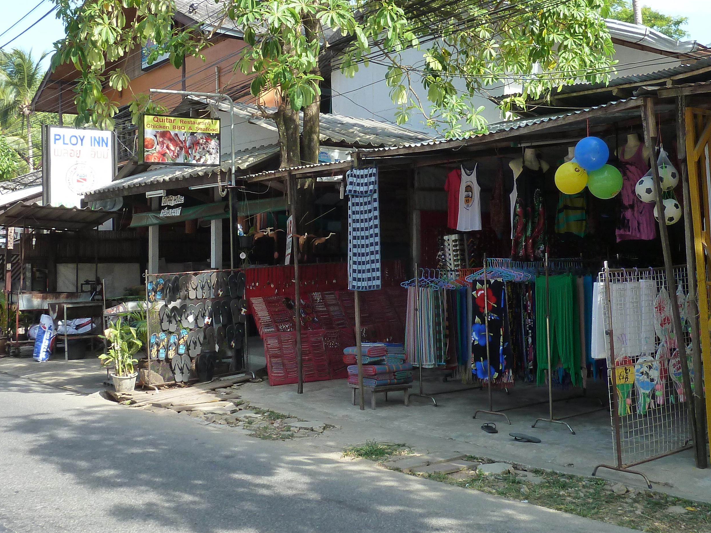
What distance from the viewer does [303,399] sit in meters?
11.0

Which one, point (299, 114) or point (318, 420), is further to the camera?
point (299, 114)

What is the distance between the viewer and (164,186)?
14.5m

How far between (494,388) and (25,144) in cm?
4147

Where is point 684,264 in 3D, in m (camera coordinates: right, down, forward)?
(3.88, -0.03, 9.21)

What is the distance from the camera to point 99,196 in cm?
1582

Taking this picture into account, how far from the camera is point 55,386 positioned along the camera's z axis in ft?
42.9

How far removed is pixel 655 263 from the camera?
9808 mm

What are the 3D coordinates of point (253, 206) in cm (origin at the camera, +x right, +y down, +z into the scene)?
(-169, -101, 1288)

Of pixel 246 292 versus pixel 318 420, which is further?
pixel 246 292

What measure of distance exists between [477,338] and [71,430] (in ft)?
16.1

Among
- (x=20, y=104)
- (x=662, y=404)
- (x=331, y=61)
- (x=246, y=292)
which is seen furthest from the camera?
(x=20, y=104)

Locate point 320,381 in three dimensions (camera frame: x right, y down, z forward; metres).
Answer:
(-0.54, 1.78, 12.22)

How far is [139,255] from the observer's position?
20.5 meters

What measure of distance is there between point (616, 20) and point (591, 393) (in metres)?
10.0

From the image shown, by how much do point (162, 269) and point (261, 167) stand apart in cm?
595

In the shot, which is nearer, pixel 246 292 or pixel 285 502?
pixel 285 502

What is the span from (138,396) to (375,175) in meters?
4.84

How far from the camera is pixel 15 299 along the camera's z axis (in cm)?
1841

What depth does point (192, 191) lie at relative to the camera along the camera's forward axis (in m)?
16.3

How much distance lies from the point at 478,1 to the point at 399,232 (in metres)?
4.17

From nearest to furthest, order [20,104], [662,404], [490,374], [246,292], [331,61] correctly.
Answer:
[662,404], [490,374], [246,292], [331,61], [20,104]

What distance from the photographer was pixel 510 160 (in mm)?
10108
